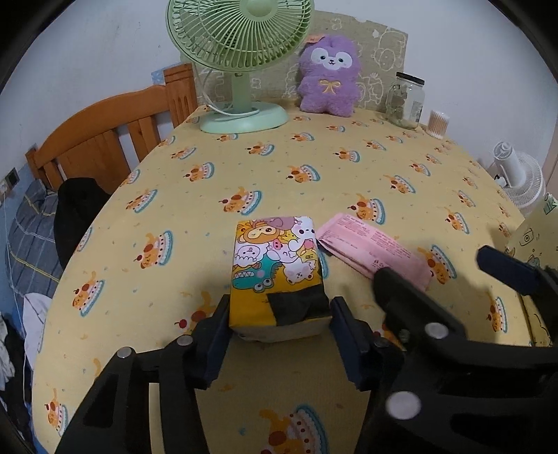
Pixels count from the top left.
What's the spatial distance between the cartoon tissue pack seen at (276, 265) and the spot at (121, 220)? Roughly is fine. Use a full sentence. Measured point to point, the cartoon tissue pack seen at (276, 265) and the spot at (121, 220) are 18 centimeters apart.
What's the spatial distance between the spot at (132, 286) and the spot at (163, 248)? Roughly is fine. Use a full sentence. Measured point to point, the spot at (132, 286) and the spot at (163, 248) are 4 centimeters apart.
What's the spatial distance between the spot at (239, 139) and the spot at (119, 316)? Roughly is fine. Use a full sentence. Measured point to point, the spot at (239, 139) and the spot at (119, 316) are 28 centimeters apart.
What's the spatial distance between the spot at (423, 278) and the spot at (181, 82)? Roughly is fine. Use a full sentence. Measured point to point, the spot at (423, 278) and the spot at (181, 82) are 62 centimeters apart.
